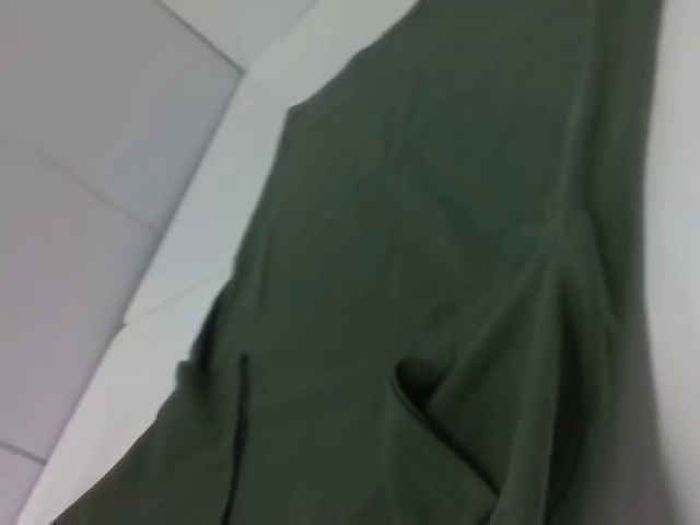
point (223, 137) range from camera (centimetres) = 115.0
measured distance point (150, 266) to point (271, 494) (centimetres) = 69.9
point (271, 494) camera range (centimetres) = 41.1
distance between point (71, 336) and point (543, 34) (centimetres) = 75.8
